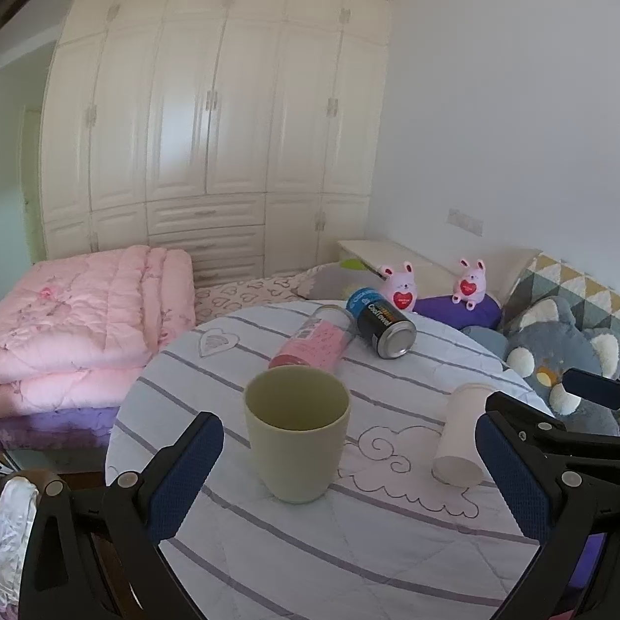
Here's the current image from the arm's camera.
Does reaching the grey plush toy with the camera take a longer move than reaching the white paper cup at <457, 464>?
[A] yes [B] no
A

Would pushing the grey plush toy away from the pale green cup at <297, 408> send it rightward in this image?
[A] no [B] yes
B

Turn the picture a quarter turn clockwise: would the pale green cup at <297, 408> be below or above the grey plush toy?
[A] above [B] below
A

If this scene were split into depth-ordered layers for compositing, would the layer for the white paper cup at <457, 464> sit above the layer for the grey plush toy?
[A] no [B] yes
B

